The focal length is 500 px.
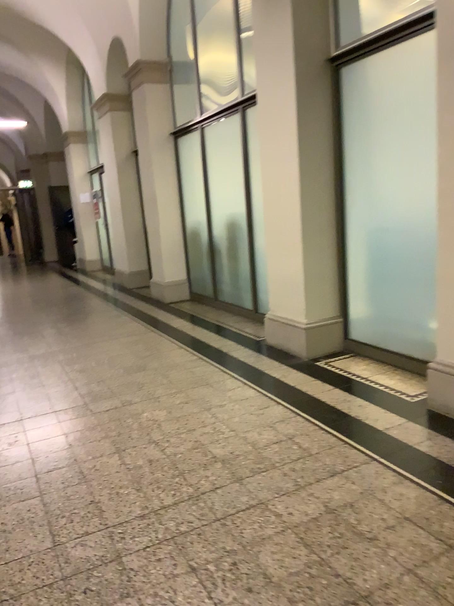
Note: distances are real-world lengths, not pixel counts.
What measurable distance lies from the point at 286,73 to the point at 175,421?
8.28 feet

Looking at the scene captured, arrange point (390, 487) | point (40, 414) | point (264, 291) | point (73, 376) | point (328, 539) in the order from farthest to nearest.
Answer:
point (264, 291), point (73, 376), point (40, 414), point (390, 487), point (328, 539)

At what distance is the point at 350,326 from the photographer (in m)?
4.10

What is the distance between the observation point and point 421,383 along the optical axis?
315 cm

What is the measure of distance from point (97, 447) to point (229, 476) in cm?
79

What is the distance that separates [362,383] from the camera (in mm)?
3260

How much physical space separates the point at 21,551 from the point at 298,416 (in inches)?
61.0

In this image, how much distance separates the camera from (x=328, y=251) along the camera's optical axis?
3945 millimetres

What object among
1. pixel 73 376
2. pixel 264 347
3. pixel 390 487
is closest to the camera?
pixel 390 487

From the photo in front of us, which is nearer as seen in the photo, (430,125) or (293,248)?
(430,125)

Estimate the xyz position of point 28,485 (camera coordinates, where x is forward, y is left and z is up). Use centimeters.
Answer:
(233, 92, -88)

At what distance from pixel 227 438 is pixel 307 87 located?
8.37ft

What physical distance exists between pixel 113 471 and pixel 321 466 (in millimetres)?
981

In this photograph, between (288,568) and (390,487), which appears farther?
(390,487)

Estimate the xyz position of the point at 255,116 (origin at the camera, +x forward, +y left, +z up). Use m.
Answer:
(3.95, -0.23, 1.42)

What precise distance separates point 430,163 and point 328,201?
1014mm

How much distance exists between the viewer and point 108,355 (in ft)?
14.3

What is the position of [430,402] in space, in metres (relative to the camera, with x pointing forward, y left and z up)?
(2.78, -1.13, -0.59)

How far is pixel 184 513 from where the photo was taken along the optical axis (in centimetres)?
203

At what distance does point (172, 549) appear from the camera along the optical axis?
5.97 ft

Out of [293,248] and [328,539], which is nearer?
[328,539]

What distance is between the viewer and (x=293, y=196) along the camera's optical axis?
3.79 metres

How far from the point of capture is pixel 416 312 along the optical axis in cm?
325
